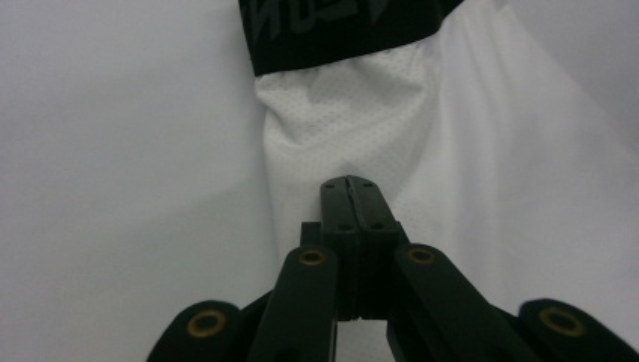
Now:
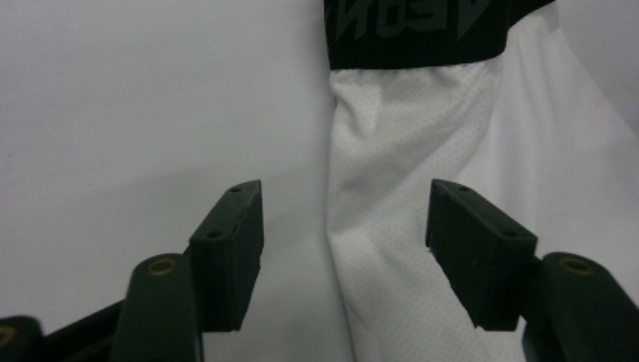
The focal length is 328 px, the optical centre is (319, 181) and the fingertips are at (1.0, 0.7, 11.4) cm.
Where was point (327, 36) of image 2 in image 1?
[247, 43]
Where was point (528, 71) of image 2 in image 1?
[477, 54]
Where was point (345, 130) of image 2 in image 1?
[278, 138]
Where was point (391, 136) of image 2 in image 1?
[327, 137]
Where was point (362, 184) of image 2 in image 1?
[306, 193]
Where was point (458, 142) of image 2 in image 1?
[404, 136]
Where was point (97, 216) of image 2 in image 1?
out of view
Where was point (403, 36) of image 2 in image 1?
[316, 29]
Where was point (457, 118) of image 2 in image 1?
[395, 109]
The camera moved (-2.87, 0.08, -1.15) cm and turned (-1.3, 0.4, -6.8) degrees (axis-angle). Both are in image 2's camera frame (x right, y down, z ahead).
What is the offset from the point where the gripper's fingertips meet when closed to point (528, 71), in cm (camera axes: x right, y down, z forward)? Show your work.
In image 1: (477, 54)
Lens distortion: small
With the camera's turn undone = (477, 54) rotated by (1.3, -0.4, 6.8) degrees = (490, 65)
Disparity in x = 490 - 528 = -38 px
Pixels from centre = 490 - 319 = 171 px
Depth = (focal length · move right - pixels from centre · move ahead) / disparity = (328 · (-2.87) - 171 · (-1.15)) / (-38) = (-941.36 - (-196.65)) / (-38) = -744.71 / (-38) = 19.6 cm
Right of the camera = (x - centre x) · depth / focal length = (528 - 319) · 19.6 / 328 = 12.5 cm
Down from the camera = (y - centre y) · depth / focal length = (71 - 181) · 19.6 / 328 = -6.6 cm
Offset = (right, down, depth) - fingertips = (12.5, -6.6, 19.6) - (1.0, 0.7, 11.4) = (11.5, -7.3, 8.2) cm
Between the fingers? no
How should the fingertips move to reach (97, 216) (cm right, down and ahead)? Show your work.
In image 1: out of view, so can't triangulate
Estimated depth ≈ 12.3 cm
Right of the camera = (x - centre x) · depth / focal length = (97 - 319) · 12.3 / 328 = -8.3 cm
Down from the camera = (y - centre y) · depth / focal length = (216 - 181) · 12.3 / 328 = 1.3 cm
Offset = (right, down, depth) - fingertips = (-8.3, 1.3, 12.3) - (1.0, 0.7, 11.4) = (-9.3, 0.6, 0.9) cm
Between the fingers? no
